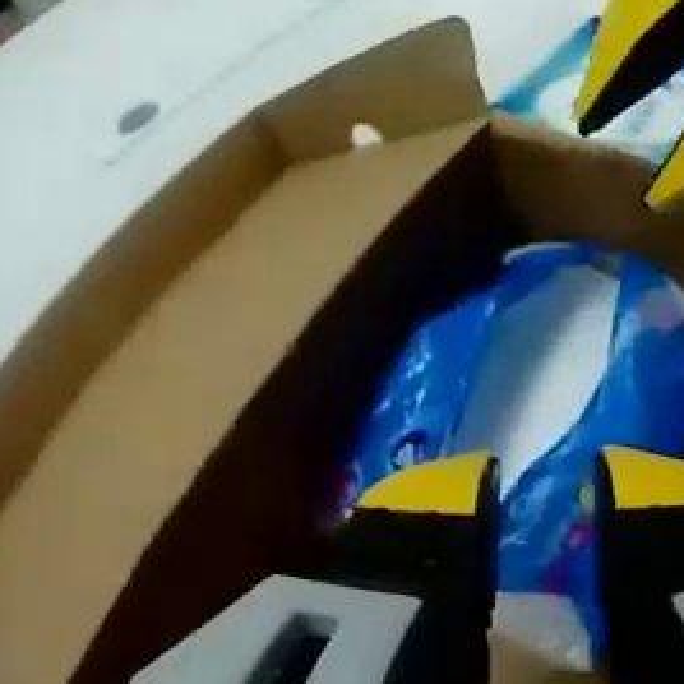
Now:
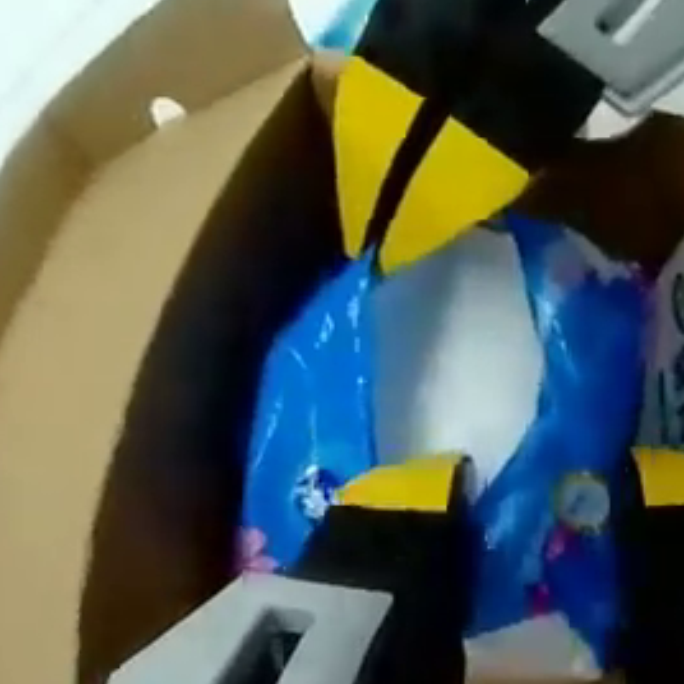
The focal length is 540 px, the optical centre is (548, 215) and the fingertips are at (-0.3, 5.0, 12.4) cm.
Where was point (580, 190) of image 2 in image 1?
out of view
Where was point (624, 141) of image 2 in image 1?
out of view
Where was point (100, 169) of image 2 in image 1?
[294, 169]
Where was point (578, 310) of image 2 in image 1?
[656, 346]
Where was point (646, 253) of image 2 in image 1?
out of view
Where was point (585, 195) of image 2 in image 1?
out of view
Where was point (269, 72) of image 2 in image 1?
[454, 123]
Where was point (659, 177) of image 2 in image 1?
out of view
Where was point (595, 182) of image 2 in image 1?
out of view
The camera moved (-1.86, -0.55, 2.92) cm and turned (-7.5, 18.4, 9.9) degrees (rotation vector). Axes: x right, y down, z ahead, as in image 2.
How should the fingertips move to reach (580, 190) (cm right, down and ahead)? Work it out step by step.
Same point in image 1: out of view, so can't triangulate
Depth by eye ≈ 15.3 cm
Right of the camera = (x - centre x) × depth / focal length = (580 - 548) × 15.3 / 540 = 0.9 cm
Down from the camera = (y - centre y) × depth / focal length = (190 - 215) × 15.3 / 540 = -0.7 cm
Offset = (right, down, depth) - fingertips = (0.9, -0.7, 15.3) - (-0.3, 5.0, 12.4) = (1.2, -5.7, 2.9) cm
Would closing now pinch that exact spot? no
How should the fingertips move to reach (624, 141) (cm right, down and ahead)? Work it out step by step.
Same point in image 1: out of view, so can't triangulate
Depth by eye ≈ 13.9 cm
Right of the camera = (x - centre x) × depth / focal length = (624 - 548) × 13.9 / 540 = 2.0 cm
Down from the camera = (y - centre y) × depth / focal length = (141 - 215) × 13.9 / 540 = -1.9 cm
Offset = (right, down, depth) - fingertips = (2.0, -1.9, 13.9) - (-0.3, 5.0, 12.4) = (2.3, -6.9, 1.5) cm
Would closing now pinch that exact spot? no
